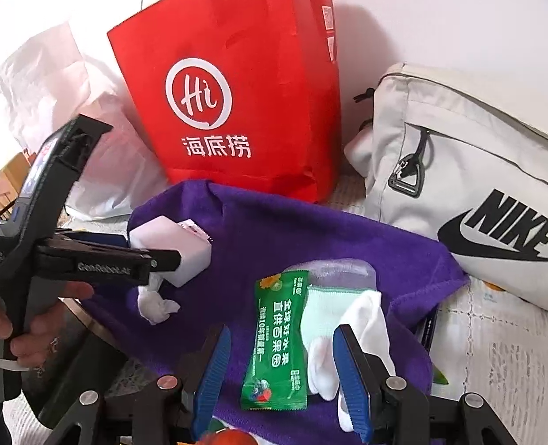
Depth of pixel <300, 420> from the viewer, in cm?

I'd say 15 cm.

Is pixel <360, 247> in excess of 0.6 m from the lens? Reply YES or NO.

NO

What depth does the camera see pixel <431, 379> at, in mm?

Roughly 144 mm from the viewpoint.

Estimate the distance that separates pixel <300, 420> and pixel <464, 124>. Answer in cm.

Just about 27 cm.

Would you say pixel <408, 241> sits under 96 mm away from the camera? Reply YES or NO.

NO

